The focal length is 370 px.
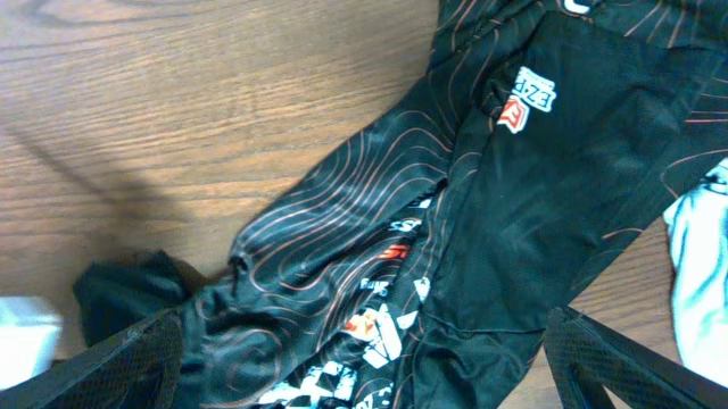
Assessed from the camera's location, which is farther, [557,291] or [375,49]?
[375,49]

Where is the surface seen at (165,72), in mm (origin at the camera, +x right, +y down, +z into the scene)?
(-185, -124, 349)

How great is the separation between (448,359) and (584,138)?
19.9 centimetres

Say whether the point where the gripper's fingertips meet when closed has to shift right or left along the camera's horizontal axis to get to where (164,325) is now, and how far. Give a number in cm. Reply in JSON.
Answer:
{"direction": "left", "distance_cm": 4.8}

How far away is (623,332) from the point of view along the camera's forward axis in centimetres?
28.0

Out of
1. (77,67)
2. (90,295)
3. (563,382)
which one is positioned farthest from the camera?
(77,67)

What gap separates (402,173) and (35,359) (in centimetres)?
26.7

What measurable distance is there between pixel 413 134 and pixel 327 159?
76 mm

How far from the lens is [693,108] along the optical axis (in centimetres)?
27.4

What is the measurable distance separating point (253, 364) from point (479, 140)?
0.832ft

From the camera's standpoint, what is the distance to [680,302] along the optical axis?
0.27 metres

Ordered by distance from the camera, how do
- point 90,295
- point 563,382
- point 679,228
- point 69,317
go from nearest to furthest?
point 563,382
point 679,228
point 90,295
point 69,317

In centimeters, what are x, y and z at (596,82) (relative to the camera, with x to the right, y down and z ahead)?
(18.3, -9.3, 28.4)

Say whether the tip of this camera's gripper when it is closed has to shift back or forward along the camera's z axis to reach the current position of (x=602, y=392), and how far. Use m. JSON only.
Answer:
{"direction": "back", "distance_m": 0.021}

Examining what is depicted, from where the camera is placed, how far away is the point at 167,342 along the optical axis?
9.1 cm

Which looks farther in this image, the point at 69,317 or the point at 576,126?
the point at 69,317

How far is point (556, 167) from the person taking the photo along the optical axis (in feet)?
0.93

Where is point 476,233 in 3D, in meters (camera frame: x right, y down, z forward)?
(0.090, 0.024, 0.289)

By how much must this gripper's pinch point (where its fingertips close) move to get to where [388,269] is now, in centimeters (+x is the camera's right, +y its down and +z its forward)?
(2.3, 1.9, 20.2)

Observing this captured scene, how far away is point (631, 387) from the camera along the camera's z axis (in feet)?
0.21

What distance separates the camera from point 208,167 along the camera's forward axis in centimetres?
33.4

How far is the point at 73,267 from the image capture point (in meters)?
0.34

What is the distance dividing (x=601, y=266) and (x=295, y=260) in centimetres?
23.8

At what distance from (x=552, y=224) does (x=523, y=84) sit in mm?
111

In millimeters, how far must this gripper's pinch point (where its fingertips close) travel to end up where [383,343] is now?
208

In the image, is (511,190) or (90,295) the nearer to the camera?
(511,190)

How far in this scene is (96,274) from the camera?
0.32m
